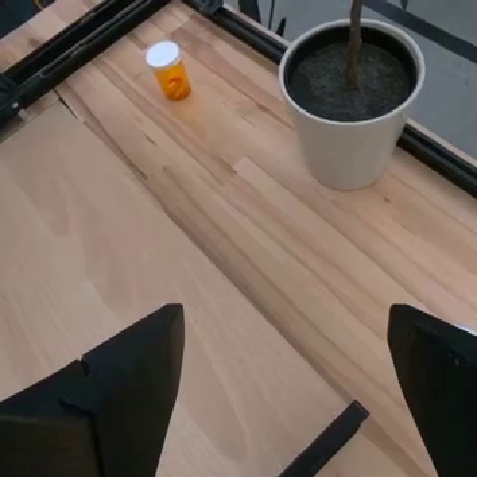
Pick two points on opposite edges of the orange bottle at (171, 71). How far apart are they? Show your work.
True span ≈ 7.6 cm
Edges: (157, 43), (184, 97)
Apparent span = √((184 - 157)² + (97 - 43)²) = 60 px
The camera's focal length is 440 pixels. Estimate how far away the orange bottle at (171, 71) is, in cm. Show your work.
Distance = focal length · true span / apparent span = 440 · 7.6 / 60 = 55.7 cm
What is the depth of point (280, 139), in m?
0.557
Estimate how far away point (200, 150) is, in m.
0.572
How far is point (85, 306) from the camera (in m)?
0.333
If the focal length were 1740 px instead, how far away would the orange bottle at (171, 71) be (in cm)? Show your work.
Distance = focal length · true span / apparent span = 1740 · 7.6 / 60 = 220.4 cm
